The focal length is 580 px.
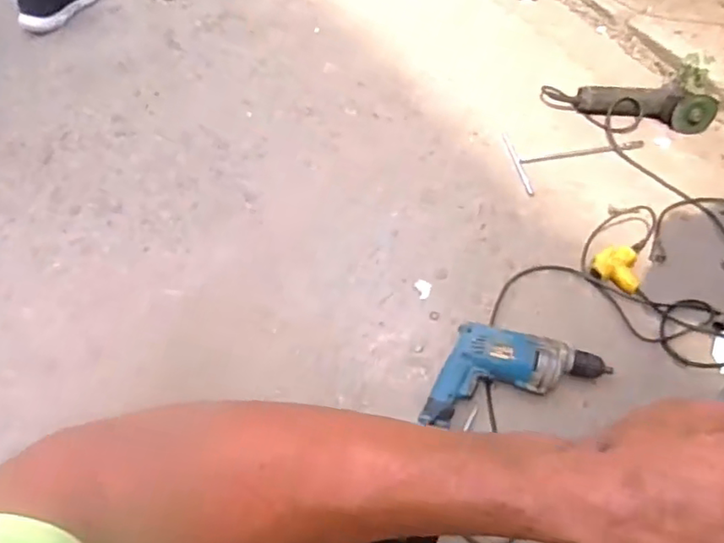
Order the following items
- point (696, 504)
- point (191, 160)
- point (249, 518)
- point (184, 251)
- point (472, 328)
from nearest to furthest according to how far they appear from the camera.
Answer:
point (696, 504) < point (249, 518) < point (472, 328) < point (184, 251) < point (191, 160)

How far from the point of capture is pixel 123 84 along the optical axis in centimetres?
142.2

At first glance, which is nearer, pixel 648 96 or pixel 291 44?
pixel 648 96

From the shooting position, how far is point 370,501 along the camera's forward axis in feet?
0.867

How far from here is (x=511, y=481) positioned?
255mm

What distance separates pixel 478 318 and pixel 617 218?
38.6 cm

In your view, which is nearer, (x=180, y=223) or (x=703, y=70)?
(x=180, y=223)

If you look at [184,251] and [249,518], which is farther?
[184,251]

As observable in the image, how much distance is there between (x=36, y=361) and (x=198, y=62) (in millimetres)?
790

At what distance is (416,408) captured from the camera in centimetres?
90.7

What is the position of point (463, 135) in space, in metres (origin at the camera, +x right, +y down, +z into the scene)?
(0.228, -0.300, 1.263)

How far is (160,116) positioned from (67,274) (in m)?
0.440

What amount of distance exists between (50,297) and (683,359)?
1090 mm

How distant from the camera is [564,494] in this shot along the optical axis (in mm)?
246

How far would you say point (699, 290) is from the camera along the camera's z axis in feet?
3.269

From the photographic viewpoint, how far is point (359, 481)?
0.266 metres

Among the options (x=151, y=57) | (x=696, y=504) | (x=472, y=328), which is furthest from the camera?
(x=151, y=57)

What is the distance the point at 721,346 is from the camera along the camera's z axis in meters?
0.940

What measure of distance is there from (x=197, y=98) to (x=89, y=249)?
1.450ft

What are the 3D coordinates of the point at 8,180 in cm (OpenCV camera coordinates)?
(-70.2, -18.4, 124.8)

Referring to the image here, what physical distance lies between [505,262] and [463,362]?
0.854 ft

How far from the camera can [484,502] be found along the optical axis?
9.93 inches

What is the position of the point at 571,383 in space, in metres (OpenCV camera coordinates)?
(0.339, 0.181, 0.905)
